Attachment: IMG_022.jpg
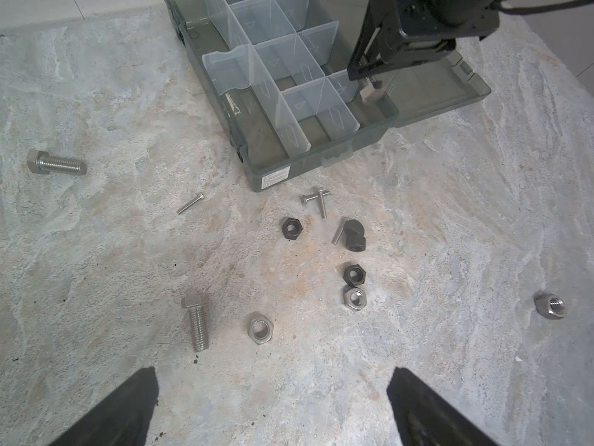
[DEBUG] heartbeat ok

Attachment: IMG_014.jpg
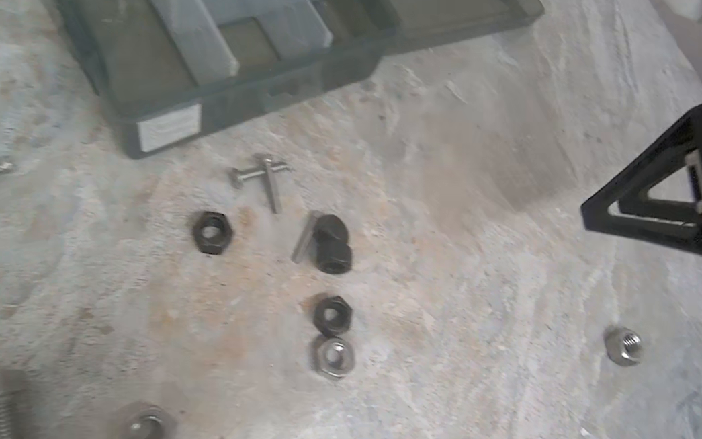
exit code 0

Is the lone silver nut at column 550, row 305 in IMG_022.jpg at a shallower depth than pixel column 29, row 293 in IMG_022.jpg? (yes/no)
No

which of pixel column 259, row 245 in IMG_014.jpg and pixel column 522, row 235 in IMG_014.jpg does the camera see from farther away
Pixel column 522, row 235 in IMG_014.jpg

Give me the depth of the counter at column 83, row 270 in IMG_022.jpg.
0.232m

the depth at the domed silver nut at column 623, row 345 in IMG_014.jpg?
0.336m

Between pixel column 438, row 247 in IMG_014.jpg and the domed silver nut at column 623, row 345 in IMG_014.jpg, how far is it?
0.160m

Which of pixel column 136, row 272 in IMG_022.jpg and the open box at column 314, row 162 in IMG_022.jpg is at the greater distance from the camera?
The open box at column 314, row 162 in IMG_022.jpg

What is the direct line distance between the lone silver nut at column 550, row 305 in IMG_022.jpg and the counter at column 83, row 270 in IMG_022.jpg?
0.506m

